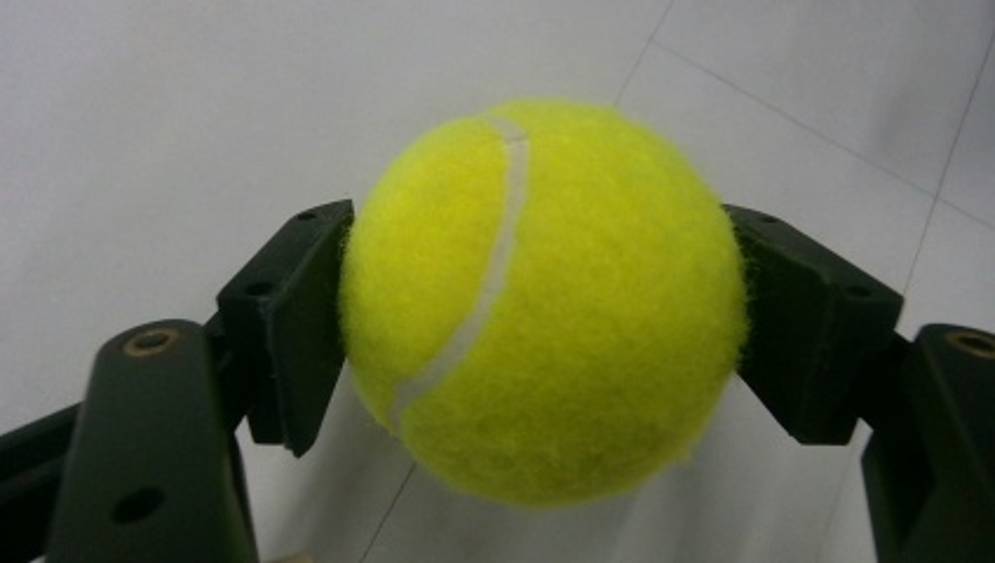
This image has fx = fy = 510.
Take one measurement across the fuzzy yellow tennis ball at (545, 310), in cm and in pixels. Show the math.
Real size ≈ 5.4 cm
Edges: (497, 109), (590, 497)
Apparent size = √((590 − 497)² + (497 − 109)²) = 399 px
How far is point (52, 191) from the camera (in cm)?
11.6
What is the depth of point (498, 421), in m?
0.063
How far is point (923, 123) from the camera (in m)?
0.150
